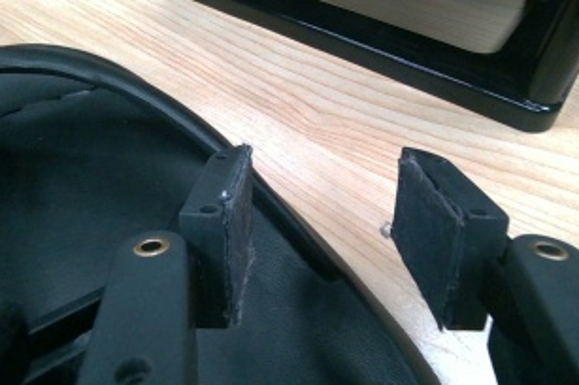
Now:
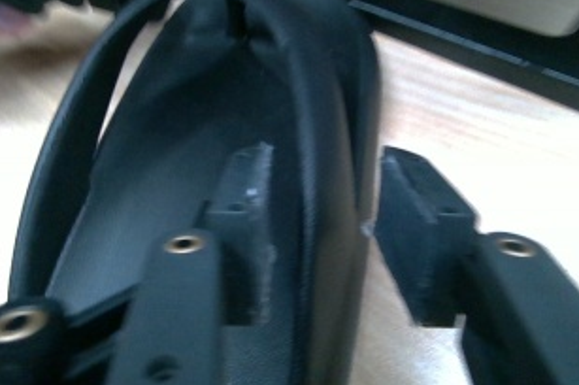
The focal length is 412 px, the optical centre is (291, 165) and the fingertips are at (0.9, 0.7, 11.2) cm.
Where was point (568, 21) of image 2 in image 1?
[495, 40]
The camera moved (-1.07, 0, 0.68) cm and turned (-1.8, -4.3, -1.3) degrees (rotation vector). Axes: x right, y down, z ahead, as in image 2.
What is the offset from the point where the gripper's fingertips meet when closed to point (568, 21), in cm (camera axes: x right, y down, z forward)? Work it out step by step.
Same point in image 1: (495, 40)
Lens distortion: small
Without the rotation = (495, 40) rotated by (1.8, 4.3, 1.3) degrees = (541, 25)
Disparity in x = 541 − 568 = -27 px
Pixels from centre = 541 − 291 = 250 px
Depth = (focal length × move right − pixels from centre × move ahead) ÷ disparity = (412 × (-1.07) − 250 × 0.68) ÷ (-27) = (-440.84 − 170) ÷ (-27) = -610.84 ÷ (-27) = 22.6 cm
Right of the camera ≈ 15.4 cm
Down from the camera ≈ -8.0 cm
Offset = (right, down, depth) − fingertips = (15.4, -8.0, 22.6) − (0.9, 0.7, 11.2) = (14.5, -8.7, 11.4) cm
Is that point where the fingertips would close? no
